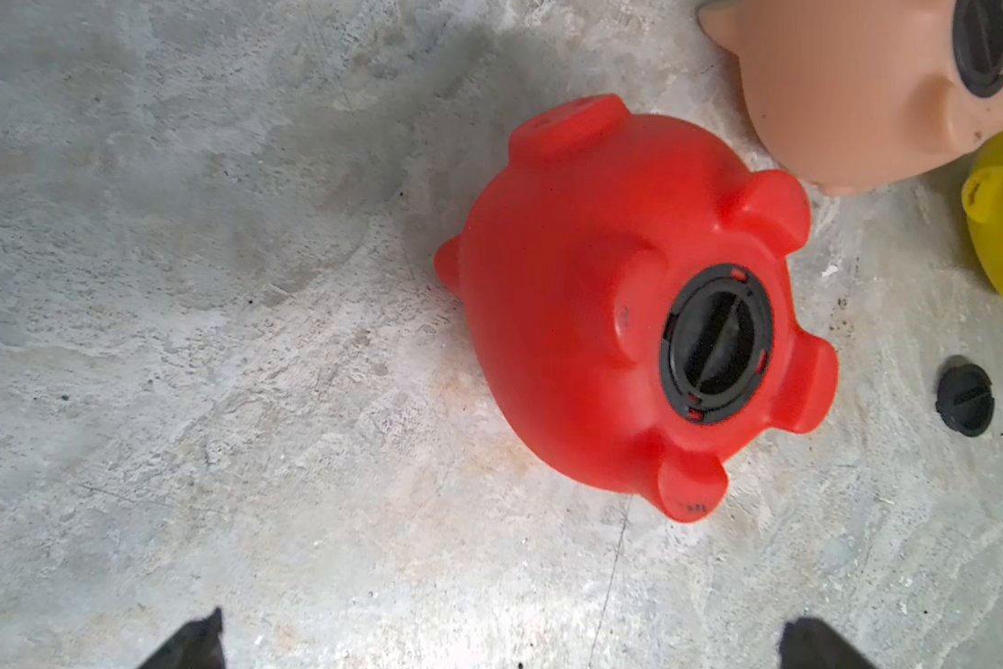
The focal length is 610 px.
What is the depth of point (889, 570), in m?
0.32
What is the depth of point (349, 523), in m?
0.22
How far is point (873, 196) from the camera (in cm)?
32.8
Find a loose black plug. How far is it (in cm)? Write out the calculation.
Position in the image: (961, 398)
Edge pixels: (958, 432), (971, 362)
Size in the image = √((971 - 958)² + (432 - 362)²) = 71 px
True size ≈ 3.7 cm
Depth = focal length · true size / size in the image = 610 · 3.7 / 71 = 31.8 cm
